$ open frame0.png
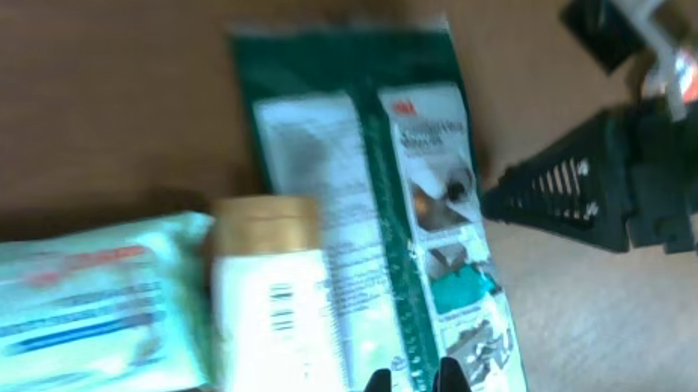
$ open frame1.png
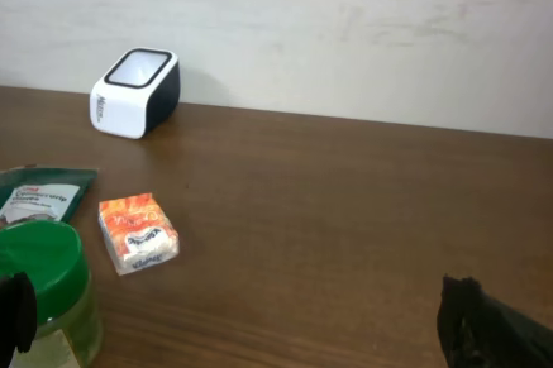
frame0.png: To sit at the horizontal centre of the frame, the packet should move right.
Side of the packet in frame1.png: left.
